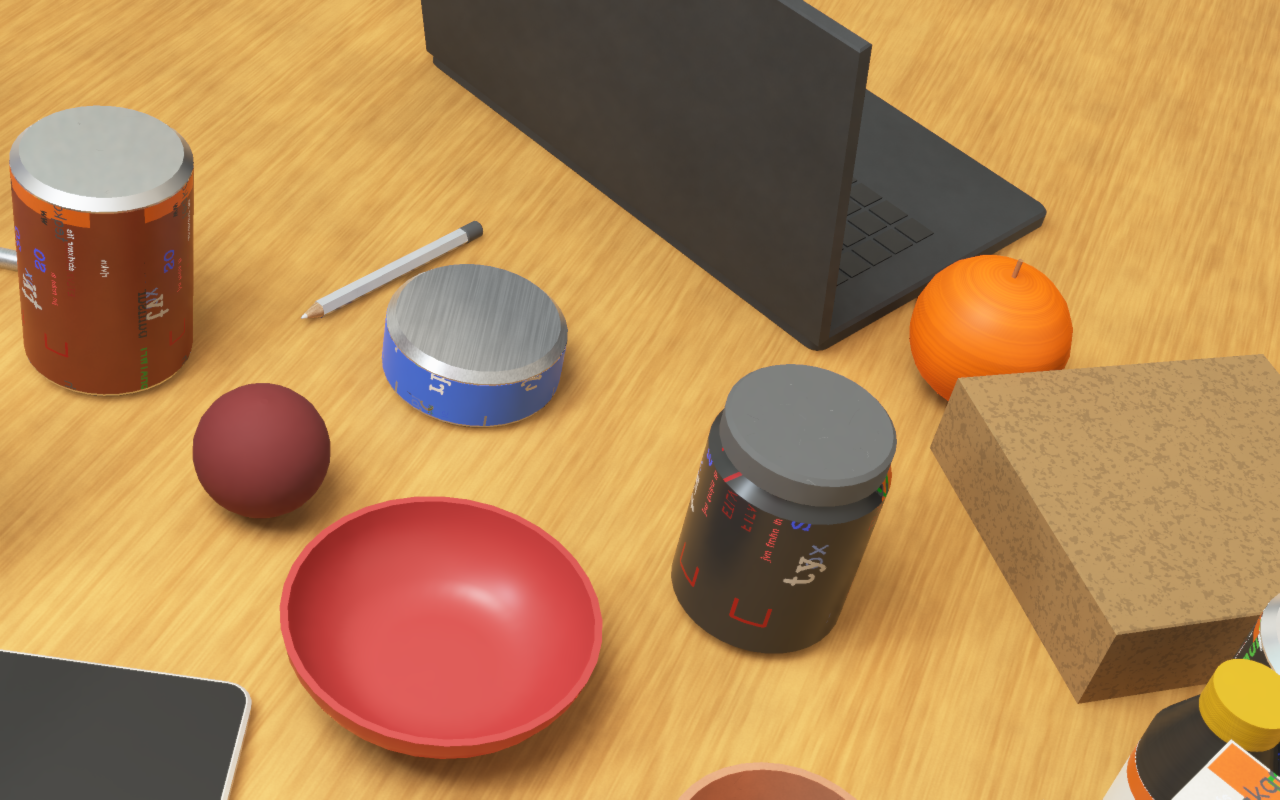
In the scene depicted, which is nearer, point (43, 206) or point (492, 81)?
point (43, 206)

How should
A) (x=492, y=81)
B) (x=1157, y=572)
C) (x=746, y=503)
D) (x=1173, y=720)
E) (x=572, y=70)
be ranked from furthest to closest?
(x=492, y=81), (x=572, y=70), (x=1157, y=572), (x=746, y=503), (x=1173, y=720)

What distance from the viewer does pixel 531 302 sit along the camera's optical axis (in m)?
0.814

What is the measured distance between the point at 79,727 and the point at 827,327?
412 millimetres

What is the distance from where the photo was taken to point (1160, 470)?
30.91 inches

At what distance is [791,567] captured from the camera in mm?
682

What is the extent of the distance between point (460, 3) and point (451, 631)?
400 millimetres

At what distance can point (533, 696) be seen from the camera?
0.677 metres

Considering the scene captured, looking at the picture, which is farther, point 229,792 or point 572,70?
point 572,70

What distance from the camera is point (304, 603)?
2.208ft

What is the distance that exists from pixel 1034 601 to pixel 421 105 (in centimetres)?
45.2

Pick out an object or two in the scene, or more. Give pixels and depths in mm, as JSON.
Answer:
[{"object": "jar", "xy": [783, 508], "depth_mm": 665}, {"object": "can", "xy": [473, 345], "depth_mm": 784}]

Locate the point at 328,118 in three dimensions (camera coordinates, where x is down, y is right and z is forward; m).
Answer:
(-0.157, -0.173, 0.955)

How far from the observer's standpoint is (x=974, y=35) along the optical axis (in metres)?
1.160

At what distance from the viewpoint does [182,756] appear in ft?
2.063

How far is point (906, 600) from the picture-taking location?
763 millimetres

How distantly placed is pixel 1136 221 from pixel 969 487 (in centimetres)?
29.9

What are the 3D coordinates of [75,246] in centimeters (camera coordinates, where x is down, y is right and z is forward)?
(-6.3, -23.2, 70.6)
